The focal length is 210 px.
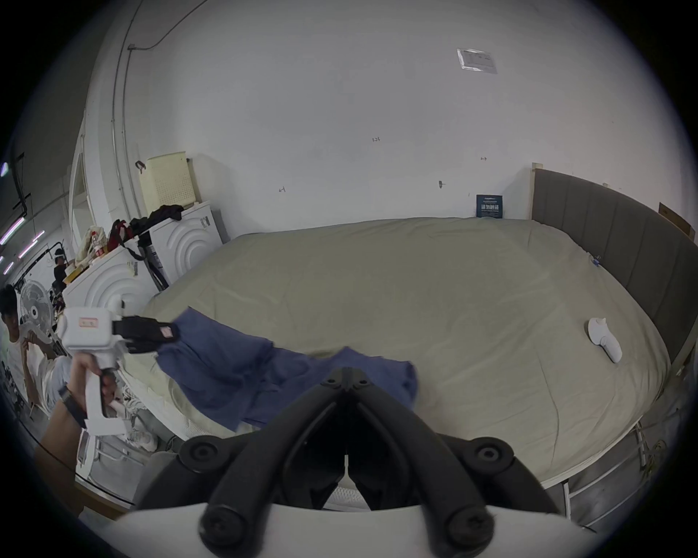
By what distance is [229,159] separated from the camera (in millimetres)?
1174

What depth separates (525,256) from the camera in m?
0.541

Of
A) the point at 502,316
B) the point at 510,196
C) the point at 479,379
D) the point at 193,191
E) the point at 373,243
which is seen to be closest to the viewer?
the point at 479,379

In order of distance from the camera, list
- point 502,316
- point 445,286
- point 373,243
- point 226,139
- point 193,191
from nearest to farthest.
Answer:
point 502,316
point 445,286
point 373,243
point 226,139
point 193,191

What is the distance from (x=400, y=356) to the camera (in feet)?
1.175

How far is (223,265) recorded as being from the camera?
2.962 ft

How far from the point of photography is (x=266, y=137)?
1.057 m

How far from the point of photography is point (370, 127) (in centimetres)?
93.5

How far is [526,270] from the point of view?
48.0 cm

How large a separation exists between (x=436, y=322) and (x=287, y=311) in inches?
14.39

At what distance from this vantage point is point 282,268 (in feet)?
2.485

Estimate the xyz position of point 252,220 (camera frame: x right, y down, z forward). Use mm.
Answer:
(-723, -438, 1399)

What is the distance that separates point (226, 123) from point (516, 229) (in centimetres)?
190.0

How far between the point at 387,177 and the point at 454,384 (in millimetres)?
1086

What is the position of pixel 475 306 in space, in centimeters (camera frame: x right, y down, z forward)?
(29.6, 6.4, 42.2)

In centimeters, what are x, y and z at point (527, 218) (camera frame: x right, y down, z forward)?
(112.8, -38.3, 95.1)

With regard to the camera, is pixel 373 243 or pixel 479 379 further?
pixel 373 243

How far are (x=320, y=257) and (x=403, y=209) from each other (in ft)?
2.116

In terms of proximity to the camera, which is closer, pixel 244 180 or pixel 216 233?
pixel 244 180

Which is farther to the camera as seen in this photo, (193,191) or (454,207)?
(193,191)

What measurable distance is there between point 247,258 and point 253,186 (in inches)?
26.04

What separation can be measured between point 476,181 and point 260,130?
1.365 m

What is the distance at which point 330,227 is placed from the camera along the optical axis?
45.20 inches
